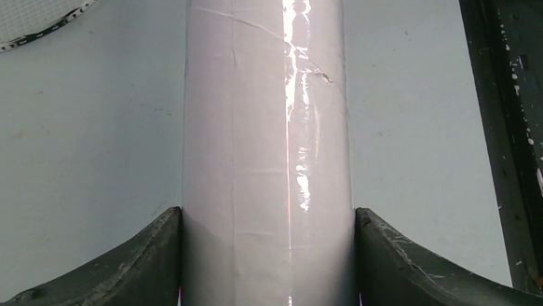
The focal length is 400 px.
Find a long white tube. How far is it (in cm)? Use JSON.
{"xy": [269, 293], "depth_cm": 11.1}
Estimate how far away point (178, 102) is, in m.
0.388
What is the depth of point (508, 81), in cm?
36.1
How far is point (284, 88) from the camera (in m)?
0.123
